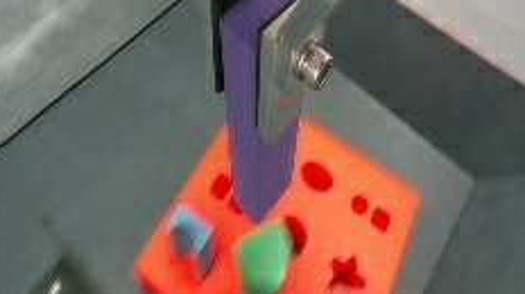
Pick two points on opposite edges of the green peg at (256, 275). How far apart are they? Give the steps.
Physical span: about 3.1 cm
Endpoints: (241, 275), (283, 275)
Apparent span = 283 - 241 = 42 px
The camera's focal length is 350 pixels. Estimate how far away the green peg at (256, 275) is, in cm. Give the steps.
Distance from the camera = focal length * physical span / apparent span = 350 * 3.1 / 42 = 25.8 cm
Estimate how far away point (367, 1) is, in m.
0.479
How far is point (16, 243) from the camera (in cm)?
42.3
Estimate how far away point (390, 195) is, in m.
0.403
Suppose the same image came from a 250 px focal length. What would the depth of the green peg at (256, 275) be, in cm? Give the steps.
Distance from the camera = focal length * physical span / apparent span = 250 * 3.1 / 42 = 18.5 cm
